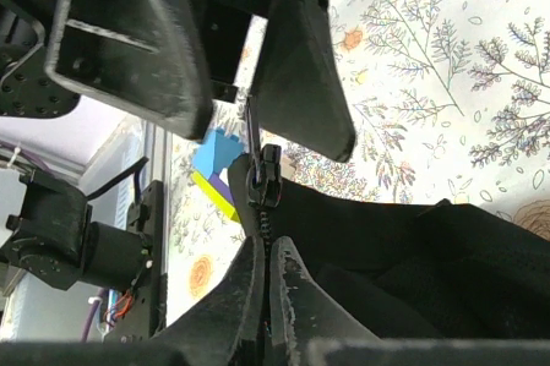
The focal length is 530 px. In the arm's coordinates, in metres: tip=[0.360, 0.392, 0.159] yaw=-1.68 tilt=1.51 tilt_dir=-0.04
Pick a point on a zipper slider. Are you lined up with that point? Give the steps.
Zipper slider: pixel (259, 178)
Spot straight below the gripper: (532, 349)
Gap right in the picture ≈ 0.002 m
Gap up in the picture ≈ 0.018 m
Picture right, in the arm's axes = (cos(yaw), sin(yaw)) = (cos(-1.68), sin(-1.68)) = (-0.109, -0.994)
Picture up, in the arm's axes = (-sin(yaw), cos(yaw)) = (0.994, -0.109)
Move = gap right × picture right + gap up × picture up = 0.002 × (-0.109, -0.994) + 0.018 × (0.994, -0.109) = (0.018, -0.004) m
Goal = tip + move = (0.360, 0.392) + (0.018, -0.004) = (0.378, 0.388) m
Length of the move = √(0.018² + (-0.004)²) = 0.018 m
Lined up (within 0.02 m)? 0.018 < 0.02, so yes
